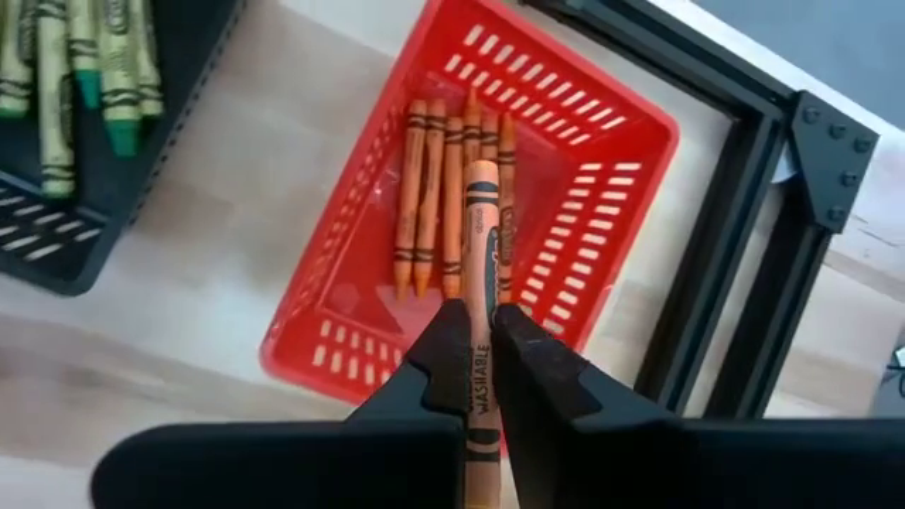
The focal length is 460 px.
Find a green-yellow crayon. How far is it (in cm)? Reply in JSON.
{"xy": [54, 77], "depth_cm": 17.5}
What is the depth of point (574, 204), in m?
0.226
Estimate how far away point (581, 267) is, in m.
0.204
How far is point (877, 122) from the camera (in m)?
0.279
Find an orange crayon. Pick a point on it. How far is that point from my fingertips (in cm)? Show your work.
Where the fingertips would meet: at (491, 330), depth ≈ 10.9 cm
Orange crayon: at (403, 253), depth ≈ 21.2 cm
Ahead = object depth - fingertip depth = 21.2 - 10.9 = 10.3 cm
Right of the fingertips ≈ -3.0 cm
Down from the fingertips ≈ -1.8 cm
Total distance = √(ahead² + right² + down²) = √(10.3² + (-3.0)² + (-1.8)²) = 10.9 cm
